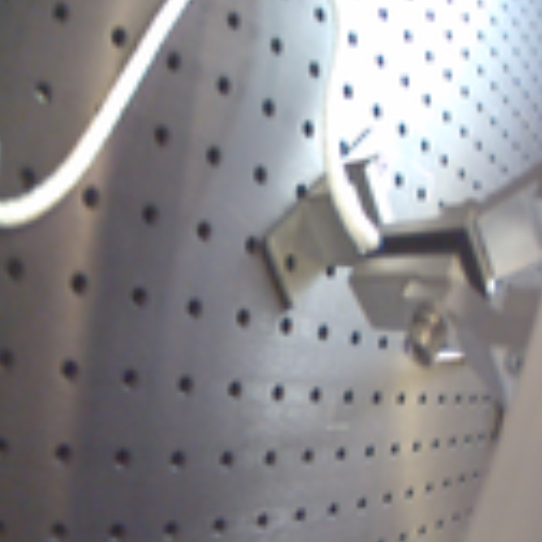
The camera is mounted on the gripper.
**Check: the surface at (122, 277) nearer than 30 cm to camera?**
yes

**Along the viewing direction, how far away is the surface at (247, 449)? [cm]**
20.7 cm or so.

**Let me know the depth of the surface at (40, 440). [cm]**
Looks like 15.0 cm.

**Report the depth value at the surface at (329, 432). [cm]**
It's about 23.8 cm away.

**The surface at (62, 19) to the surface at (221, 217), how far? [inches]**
About 3.7 in, straight-line.

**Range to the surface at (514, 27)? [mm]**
Somewhere near 381 mm.

